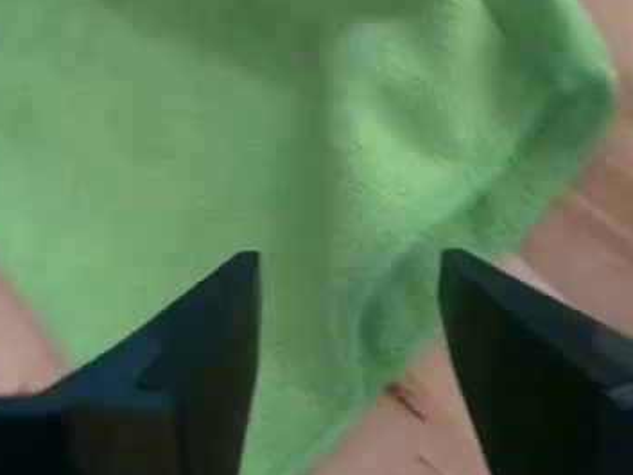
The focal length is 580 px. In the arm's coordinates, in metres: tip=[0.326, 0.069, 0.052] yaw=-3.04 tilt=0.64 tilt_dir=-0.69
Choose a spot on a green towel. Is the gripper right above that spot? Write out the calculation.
Green towel: pixel (208, 54)
Spot straight below the gripper: (426, 260)
Error right in the image ≈ -0.073 m
Error up in the image ≈ 0.065 m
Image right, in the arm's axes = (cos(yaw), sin(yaw)) = (cos(-3.04), sin(-3.04)) = (-0.995, -0.101)
Image up, in the arm's axes = (-sin(yaw), cos(yaw)) = (0.101, -0.995)
Move = error right × image right + error up × image up = -0.073 × (-0.995, -0.101) + 0.065 × (0.101, -0.995) = (0.079, -0.057) m
Goal = tip + move = (0.326, 0.069) + (0.079, -0.057) = (0.405, 0.012) m
Distance to move = √(0.079² + (-0.057)²) = 0.097 m
Lined up (within 0.02 m)? 0.097 ≥ 0.02, so no
